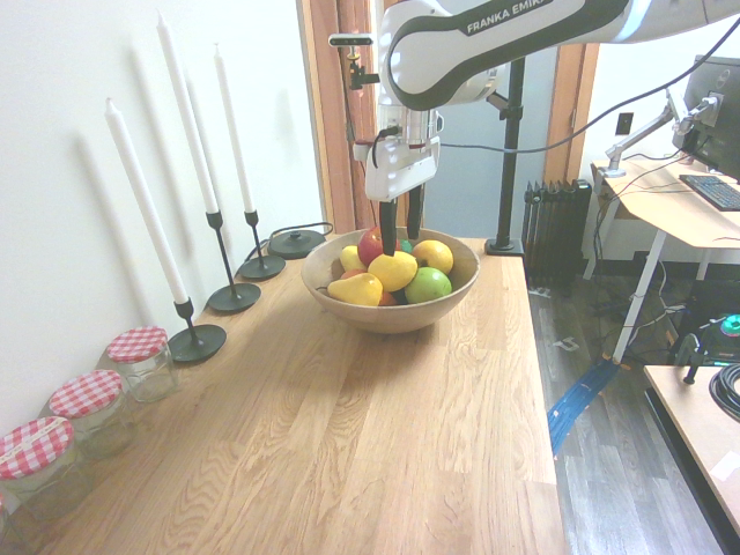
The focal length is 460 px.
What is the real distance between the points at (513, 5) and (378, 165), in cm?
24.8
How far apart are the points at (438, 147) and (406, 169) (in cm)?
11.8
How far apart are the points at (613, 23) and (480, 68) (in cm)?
12.7
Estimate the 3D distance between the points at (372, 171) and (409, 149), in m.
0.079
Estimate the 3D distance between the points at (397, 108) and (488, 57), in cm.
18.4
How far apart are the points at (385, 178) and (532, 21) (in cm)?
25.4
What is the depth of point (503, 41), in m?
0.466
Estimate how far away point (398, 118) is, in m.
0.646
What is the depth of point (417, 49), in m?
0.504
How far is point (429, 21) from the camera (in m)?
0.500
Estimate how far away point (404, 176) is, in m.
0.678
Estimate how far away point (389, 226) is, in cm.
70.3
